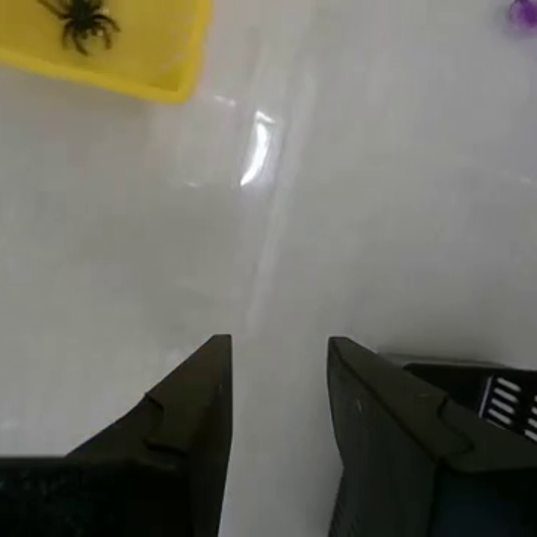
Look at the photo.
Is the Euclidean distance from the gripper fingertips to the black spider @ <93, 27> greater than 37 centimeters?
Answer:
no
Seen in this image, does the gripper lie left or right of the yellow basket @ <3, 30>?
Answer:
right
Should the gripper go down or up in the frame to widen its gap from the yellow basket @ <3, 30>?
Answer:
down
